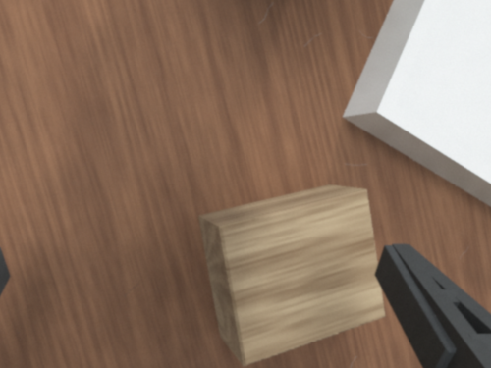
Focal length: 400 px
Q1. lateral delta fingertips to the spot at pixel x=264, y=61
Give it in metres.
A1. Right: 0.030 m

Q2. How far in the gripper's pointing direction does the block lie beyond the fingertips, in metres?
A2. 0.025 m

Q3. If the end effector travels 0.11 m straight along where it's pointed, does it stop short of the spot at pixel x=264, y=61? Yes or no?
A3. No

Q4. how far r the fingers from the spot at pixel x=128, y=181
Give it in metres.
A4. 0.056 m

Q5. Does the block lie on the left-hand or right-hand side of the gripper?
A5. Right

